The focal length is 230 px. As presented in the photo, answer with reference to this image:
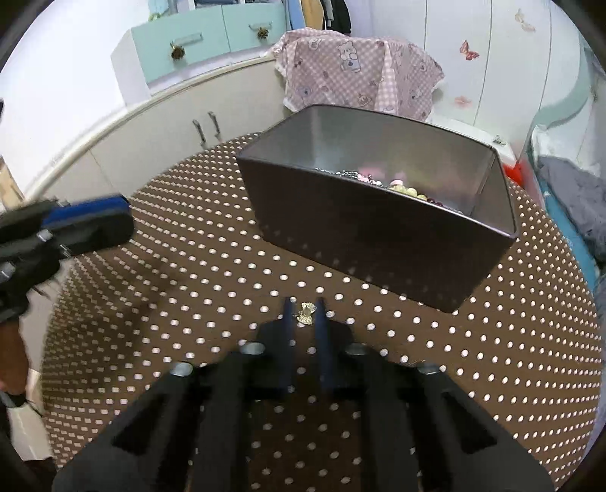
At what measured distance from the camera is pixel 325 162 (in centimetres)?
19.7

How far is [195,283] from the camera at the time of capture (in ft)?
0.48

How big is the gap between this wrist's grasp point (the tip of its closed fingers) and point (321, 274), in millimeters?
26

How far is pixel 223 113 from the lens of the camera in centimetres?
70.7

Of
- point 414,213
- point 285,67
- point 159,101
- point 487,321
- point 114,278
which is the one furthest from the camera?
point 285,67

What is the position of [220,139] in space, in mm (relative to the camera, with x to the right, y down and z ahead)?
(-297, -393, 758)

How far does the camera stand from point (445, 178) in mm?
145

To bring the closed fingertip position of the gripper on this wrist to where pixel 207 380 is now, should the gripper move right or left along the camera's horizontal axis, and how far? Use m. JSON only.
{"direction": "left", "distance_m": 0.033}

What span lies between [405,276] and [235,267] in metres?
0.11

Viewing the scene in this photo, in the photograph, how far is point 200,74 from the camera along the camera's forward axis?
62.8 centimetres

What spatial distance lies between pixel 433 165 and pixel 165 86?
33.70 inches

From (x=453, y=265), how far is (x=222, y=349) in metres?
0.13

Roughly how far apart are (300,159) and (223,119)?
2.403 ft

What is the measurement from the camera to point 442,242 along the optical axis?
0.277ft

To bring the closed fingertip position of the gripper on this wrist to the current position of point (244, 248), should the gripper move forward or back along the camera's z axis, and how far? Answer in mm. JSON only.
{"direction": "forward", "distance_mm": 33}

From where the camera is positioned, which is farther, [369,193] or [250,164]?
[250,164]

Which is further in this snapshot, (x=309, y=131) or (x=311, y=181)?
(x=309, y=131)

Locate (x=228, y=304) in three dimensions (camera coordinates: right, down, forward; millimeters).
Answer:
(-44, 35, 135)

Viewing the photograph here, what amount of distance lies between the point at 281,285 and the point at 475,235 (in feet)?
0.35

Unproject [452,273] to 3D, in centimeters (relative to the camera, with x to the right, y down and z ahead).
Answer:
(7.0, 1.2, 9.2)

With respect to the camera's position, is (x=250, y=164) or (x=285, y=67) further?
(x=285, y=67)

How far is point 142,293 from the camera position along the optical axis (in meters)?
0.14

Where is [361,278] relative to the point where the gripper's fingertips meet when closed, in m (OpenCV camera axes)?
(0.034, -0.018, 0.006)

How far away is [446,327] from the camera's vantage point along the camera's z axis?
11.0 cm

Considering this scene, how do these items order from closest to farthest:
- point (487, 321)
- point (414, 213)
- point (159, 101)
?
point (414, 213) → point (487, 321) → point (159, 101)

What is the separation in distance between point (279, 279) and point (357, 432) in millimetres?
99

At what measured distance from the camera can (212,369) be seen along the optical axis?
2.74 inches
